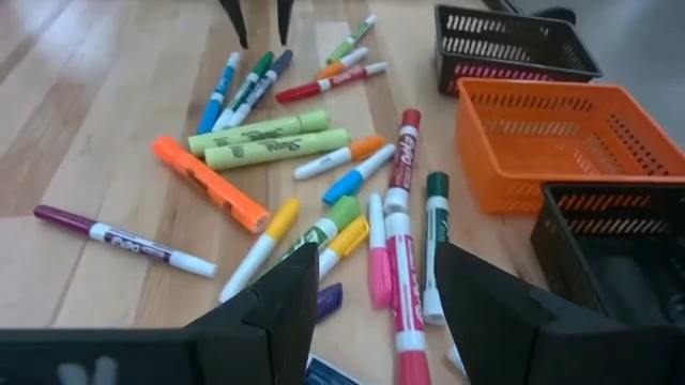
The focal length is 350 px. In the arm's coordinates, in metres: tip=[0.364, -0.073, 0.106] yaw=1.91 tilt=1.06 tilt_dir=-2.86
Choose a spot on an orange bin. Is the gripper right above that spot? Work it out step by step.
Orange bin: at (546, 132)
Going straight down, the gripper lands at: (338, 357)
Gap right in the image ≈ 0.194 m
Gap up in the image ≈ 0.202 m
Image right, in the arm's axes = (cos(yaw), sin(yaw)) = (cos(1.91), sin(1.91)) = (-0.333, 0.943)
Image up, in the arm's axes = (-sin(yaw), cos(yaw)) = (-0.943, -0.333)
Move = gap right * image right + gap up * image up = 0.194 * (-0.333, 0.943) + 0.202 * (-0.943, -0.333) = (-0.255, 0.116) m
Target = tip + move = (0.364, -0.073) + (-0.255, 0.116) = (0.109, 0.043) m
Length of the move = sqrt((-0.255)^2 + 0.116^2) = 0.280 m
Lined up (within 0.02 m)? 0.280 >= 0.02, so no
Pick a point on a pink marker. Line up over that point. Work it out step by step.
Pink marker: at (410, 338)
Going straight down, the gripper lands at: (338, 357)
Gap right in the image ≈ 0.038 m
Gap up in the image ≈ 0.007 m
Image right, in the arm's axes = (cos(yaw), sin(yaw)) = (cos(1.91), sin(1.91)) = (-0.333, 0.943)
Image up, in the arm's axes = (-sin(yaw), cos(yaw)) = (-0.943, -0.333)
Move = gap right * image right + gap up * image up = 0.038 * (-0.333, 0.943) + 0.007 * (-0.943, -0.333) = (-0.019, 0.034) m
Target = tip + move = (0.364, -0.073) + (-0.019, 0.034) = (0.345, -0.039) m
Length of the move = sqrt((-0.019)^2 + 0.034^2) = 0.039 m
Lined up before moving (within 0.02 m)? 0.039 >= 0.02, so no
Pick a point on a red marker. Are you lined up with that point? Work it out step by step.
Red marker: at (313, 89)
Going straight down, the gripper lands at: (338, 357)
Gap right in the image ≈ -0.031 m
Gap up in the image ≈ 0.248 m
Image right, in the arm's axes = (cos(yaw), sin(yaw)) = (cos(1.91), sin(1.91)) = (-0.333, 0.943)
Image up, in the arm's axes = (-sin(yaw), cos(yaw)) = (-0.943, -0.333)
Move = gap right * image right + gap up * image up = -0.031 * (-0.333, 0.943) + 0.248 * (-0.943, -0.333) = (-0.224, -0.112) m
Target = tip + move = (0.364, -0.073) + (-0.224, -0.112) = (0.140, -0.185) m
Length of the move = sqrt((-0.224)^2 + (-0.112)^2) = 0.250 m
Lined up (within 0.02 m)? 0.250 >= 0.02, so no
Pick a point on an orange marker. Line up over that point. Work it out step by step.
Orange marker: at (231, 199)
Going straight down, the gripper lands at: (338, 357)
Gap right in the image ≈ -0.080 m
Gap up in the image ≈ 0.098 m
Image right, in the arm's axes = (cos(yaw), sin(yaw)) = (cos(1.91), sin(1.91)) = (-0.333, 0.943)
Image up, in the arm's axes = (-sin(yaw), cos(yaw)) = (-0.943, -0.333)
Move = gap right * image right + gap up * image up = -0.080 * (-0.333, 0.943) + 0.098 * (-0.943, -0.333) = (-0.066, -0.108) m
Target = tip + move = (0.364, -0.073) + (-0.066, -0.108) = (0.298, -0.181) m
Length of the move = sqrt((-0.066)^2 + (-0.108)^2) = 0.127 m
Lined up before moving (within 0.02 m)? 0.127 >= 0.02, so no
